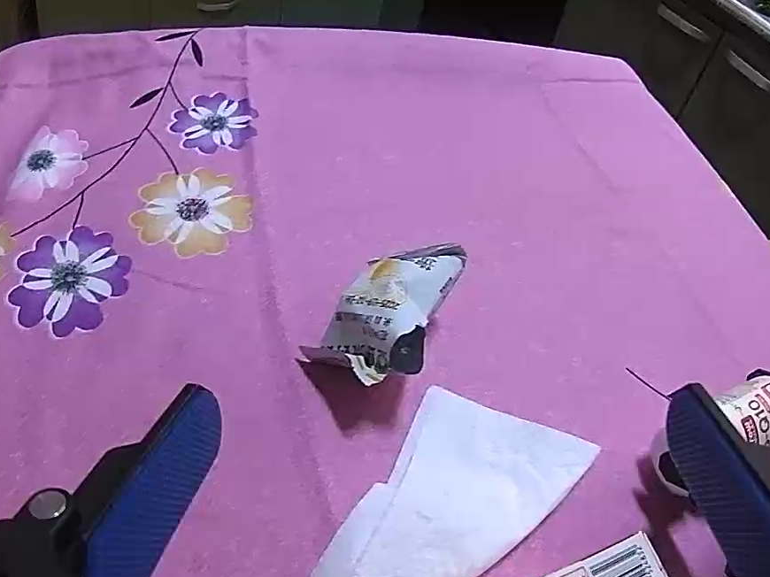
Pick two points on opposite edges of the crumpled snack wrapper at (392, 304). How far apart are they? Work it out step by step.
True size: about 4.0 cm
Edge pixels: (348, 285), (430, 322)
Apparent size = sqrt((430 - 348)^2 + (322 - 285)^2) = 90 px
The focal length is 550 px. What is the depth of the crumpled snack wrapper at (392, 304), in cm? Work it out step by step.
Distance = focal length * true size / apparent size = 550 * 4.0 / 90 = 24.4 cm
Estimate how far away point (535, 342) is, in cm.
28.3
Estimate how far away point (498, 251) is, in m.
0.324
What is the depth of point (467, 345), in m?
0.271
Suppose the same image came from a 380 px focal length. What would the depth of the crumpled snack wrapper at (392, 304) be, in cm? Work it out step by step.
Distance = focal length * true size / apparent size = 380 * 4.0 / 90 = 16.9 cm
